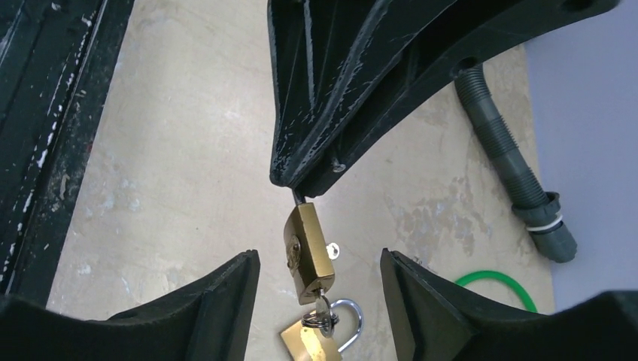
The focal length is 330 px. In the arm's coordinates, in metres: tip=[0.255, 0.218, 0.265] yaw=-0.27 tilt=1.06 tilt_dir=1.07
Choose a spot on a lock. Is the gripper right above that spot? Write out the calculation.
Lock: pixel (308, 252)
Where the gripper would land: (235, 273)
Error right in the image ≈ -0.013 m (measured in the arm's xy plane; from this camera angle, the point appears right of the landing spot)
Error up in the image ≈ 0.004 m
Image right, in the arm's axes = (cos(yaw), sin(yaw)) = (cos(-0.27), sin(-0.27)) = (0.964, -0.267)
Image up, in the arm's axes = (-sin(yaw), cos(yaw)) = (0.267, 0.964)
Move = error right * image right + error up * image up = -0.013 * (0.964, -0.267) + 0.004 * (0.267, 0.964) = (-0.011, 0.007) m
Goal = tip + move = (0.255, 0.218) + (-0.011, 0.007) = (0.244, 0.225) m
Length of the move = sqrt((-0.011)^2 + 0.007^2) = 0.013 m
Lined up (within 0.02 m)? 0.013 < 0.02, so yes
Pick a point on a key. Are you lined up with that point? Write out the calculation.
Key: pixel (322, 307)
Where the gripper would land: (235, 273)
Error right in the image ≈ -0.002 m
Error up in the image ≈ -0.017 m
Image right, in the arm's axes = (cos(yaw), sin(yaw)) = (cos(-0.27), sin(-0.27)) = (0.964, -0.267)
Image up, in the arm's axes = (-sin(yaw), cos(yaw)) = (0.267, 0.964)
Move = error right * image right + error up * image up = -0.002 * (0.964, -0.267) + (-0.017) * (0.267, 0.964) = (-0.006, -0.016) m
Goal = tip + move = (0.255, 0.218) + (-0.006, -0.016) = (0.249, 0.202) m
Length of the move = sqrt((-0.006)^2 + (-0.016)^2) = 0.017 m
Lined up (within 0.02 m)? 0.017 < 0.02, so yes
